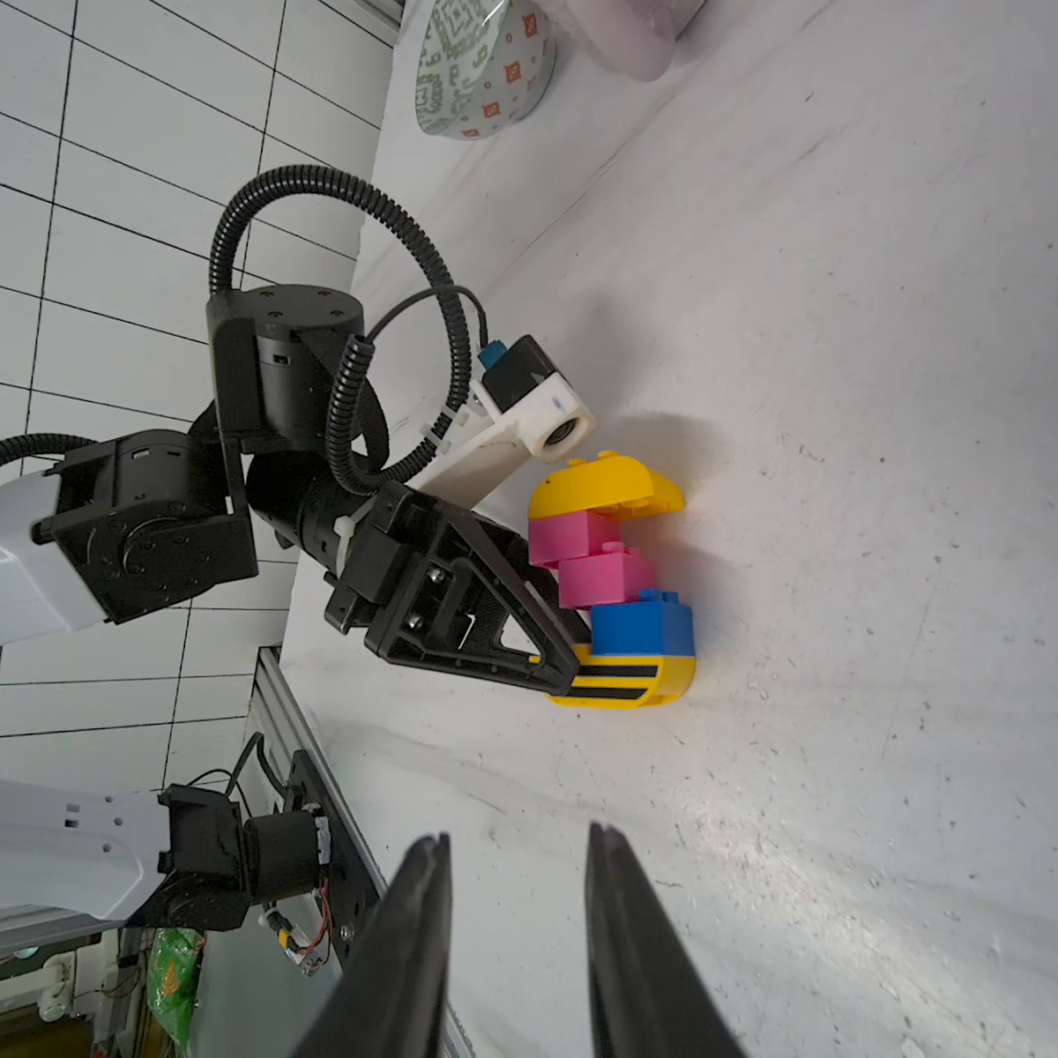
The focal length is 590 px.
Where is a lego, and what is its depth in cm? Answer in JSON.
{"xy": [599, 578], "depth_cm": 24.7}
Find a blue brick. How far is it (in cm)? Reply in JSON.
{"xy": [635, 629], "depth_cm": 23.5}
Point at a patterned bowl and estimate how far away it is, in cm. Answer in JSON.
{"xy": [488, 75], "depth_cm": 34.4}
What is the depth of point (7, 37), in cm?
51.7
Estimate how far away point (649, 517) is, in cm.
27.5
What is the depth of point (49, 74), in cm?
53.7
